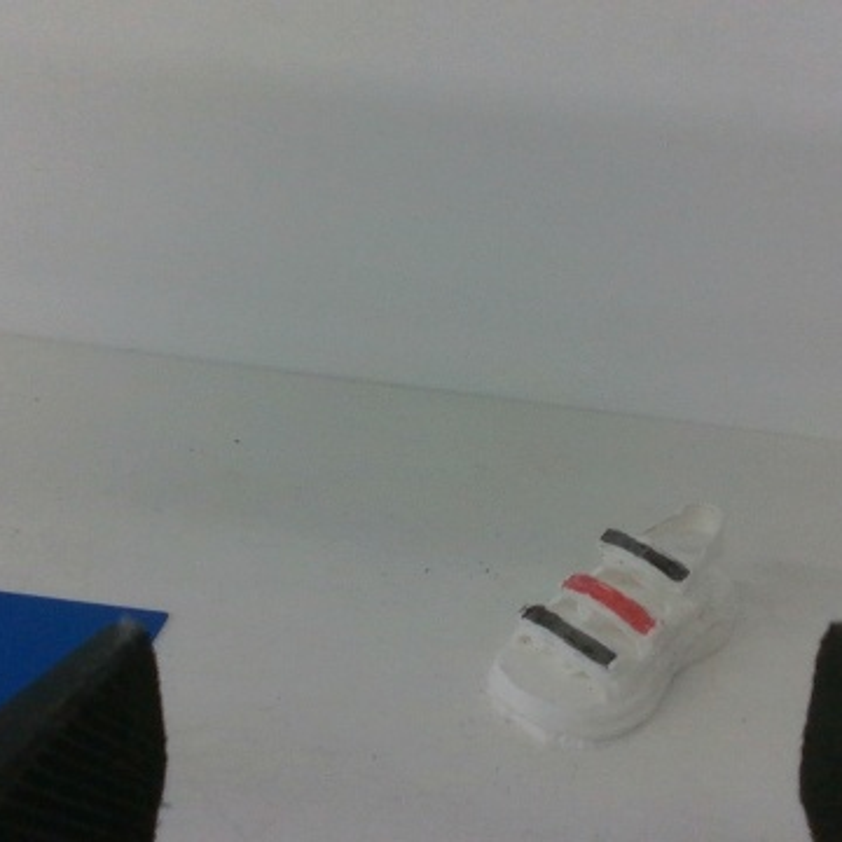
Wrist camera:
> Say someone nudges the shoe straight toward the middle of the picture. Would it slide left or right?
Left
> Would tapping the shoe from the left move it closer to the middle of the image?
No
